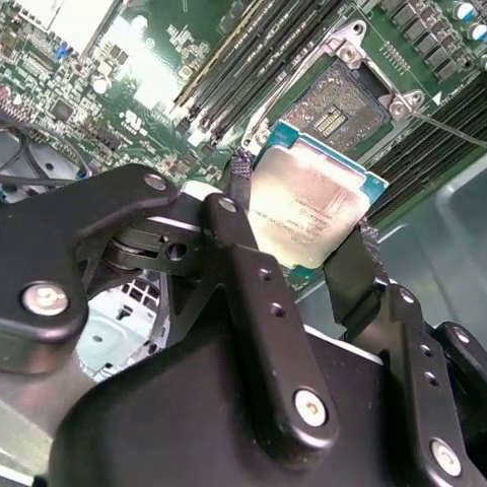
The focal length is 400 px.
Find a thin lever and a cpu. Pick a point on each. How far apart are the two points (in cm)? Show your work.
Thin lever: at (450, 130), depth ≈ 25.6 cm
Cpu: at (312, 204), depth ≈ 14.2 cm
Gap in the image plane ≈ 11.7 cm
Depth gap = 25.6 - 14.2 = 11.4 cm
Straight-line distance = √(gap in the image plane² + depth gap²) = √(11.7² + 11.4²) = 16.3 cm
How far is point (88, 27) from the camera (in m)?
0.22
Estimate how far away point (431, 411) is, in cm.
7.6
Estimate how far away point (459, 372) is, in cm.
10.4
